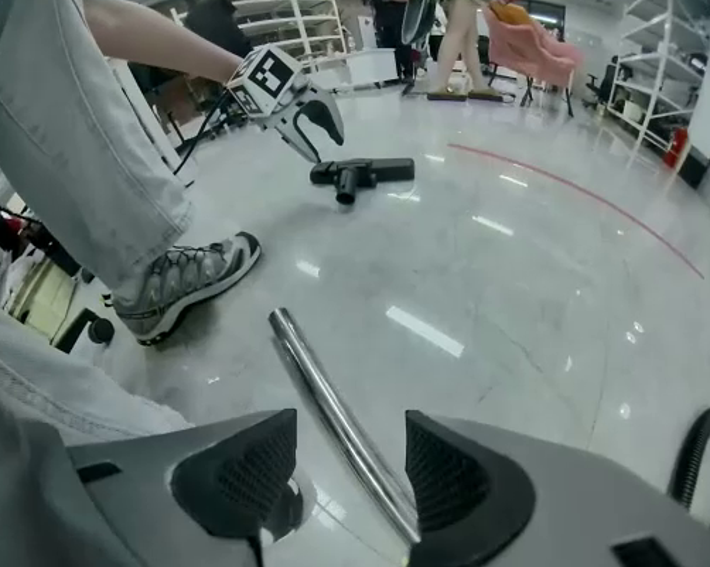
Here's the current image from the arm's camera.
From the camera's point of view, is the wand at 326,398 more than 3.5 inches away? Yes
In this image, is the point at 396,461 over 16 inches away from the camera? No
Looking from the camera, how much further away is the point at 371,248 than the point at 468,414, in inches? 6.6 inches farther.
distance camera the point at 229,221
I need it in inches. Looks like 19.9 inches.
